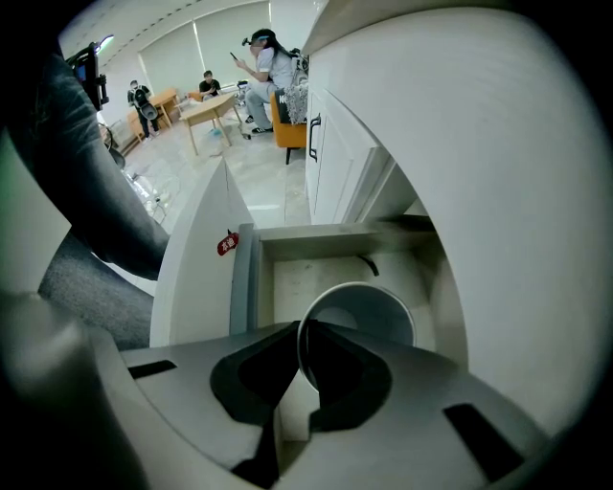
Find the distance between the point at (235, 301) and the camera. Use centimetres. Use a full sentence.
Measured from the camera, the point at (235, 301) is 9.5 centimetres away.
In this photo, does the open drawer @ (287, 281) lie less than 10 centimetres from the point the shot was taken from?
No.
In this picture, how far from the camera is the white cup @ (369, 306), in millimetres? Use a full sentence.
The range from the camera to the white cup @ (369, 306) is 118 millimetres.
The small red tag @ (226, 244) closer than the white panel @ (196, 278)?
No.
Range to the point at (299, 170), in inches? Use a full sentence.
The point at (299, 170) lies at roughly 40.0 inches from the camera.
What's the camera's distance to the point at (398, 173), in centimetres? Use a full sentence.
In this image, the depth of the point at (398, 173) is roughly 10.2 centimetres.
